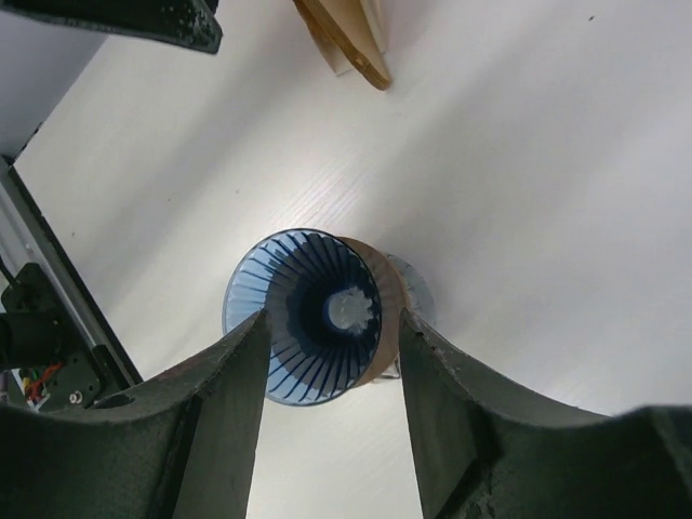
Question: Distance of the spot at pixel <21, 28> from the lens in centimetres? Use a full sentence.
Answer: The spot at pixel <21, 28> has a depth from the camera of 52.5 centimeters.

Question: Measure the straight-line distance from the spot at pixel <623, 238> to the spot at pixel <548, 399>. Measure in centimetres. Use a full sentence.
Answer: From the spot at pixel <623, 238> to the spot at pixel <548, 399> it is 29.5 centimeters.

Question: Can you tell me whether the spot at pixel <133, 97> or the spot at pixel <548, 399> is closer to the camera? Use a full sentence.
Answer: The nearer to the camera, of the spot at pixel <133, 97> and the spot at pixel <548, 399>, is the spot at pixel <548, 399>.

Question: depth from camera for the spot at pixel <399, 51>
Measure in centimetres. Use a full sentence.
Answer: The spot at pixel <399, 51> is at a depth of 38.8 centimeters.

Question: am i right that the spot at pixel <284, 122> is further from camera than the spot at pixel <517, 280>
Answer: Yep

